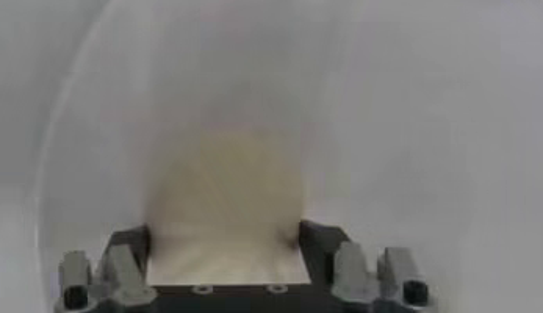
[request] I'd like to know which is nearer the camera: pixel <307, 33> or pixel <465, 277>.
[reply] The nearer to the camera, of pixel <307, 33> and pixel <465, 277>, is pixel <307, 33>.
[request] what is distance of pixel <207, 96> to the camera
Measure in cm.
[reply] The distance between the lens and pixel <207, 96> is 24cm.
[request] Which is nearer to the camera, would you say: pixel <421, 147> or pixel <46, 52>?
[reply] Of pixel <421, 147> and pixel <46, 52>, the shallower in depth is pixel <46, 52>.
